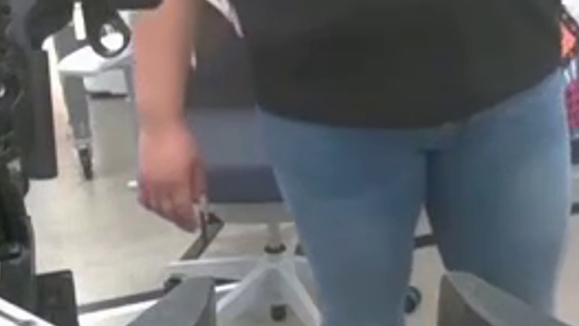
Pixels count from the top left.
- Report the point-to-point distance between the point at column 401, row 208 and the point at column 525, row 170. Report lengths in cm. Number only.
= 14.5
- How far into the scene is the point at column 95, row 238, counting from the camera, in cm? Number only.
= 207.3
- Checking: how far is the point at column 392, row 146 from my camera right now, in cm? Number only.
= 79.6
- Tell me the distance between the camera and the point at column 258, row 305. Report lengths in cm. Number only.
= 168.5
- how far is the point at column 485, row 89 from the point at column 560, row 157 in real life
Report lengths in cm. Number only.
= 14.3
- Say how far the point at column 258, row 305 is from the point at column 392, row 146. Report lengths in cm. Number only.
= 97.5
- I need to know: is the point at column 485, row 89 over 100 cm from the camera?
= No
